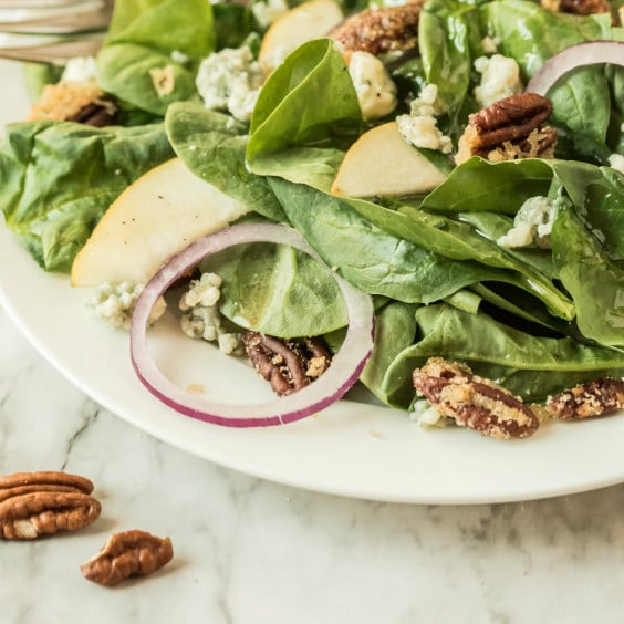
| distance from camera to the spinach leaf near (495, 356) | 539 millimeters |
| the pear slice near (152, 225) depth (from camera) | 562 millimeters |
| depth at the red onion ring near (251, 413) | 530 millimeters |
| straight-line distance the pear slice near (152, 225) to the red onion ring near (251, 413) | 58 millimeters |
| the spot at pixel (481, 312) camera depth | 552 millimeters |
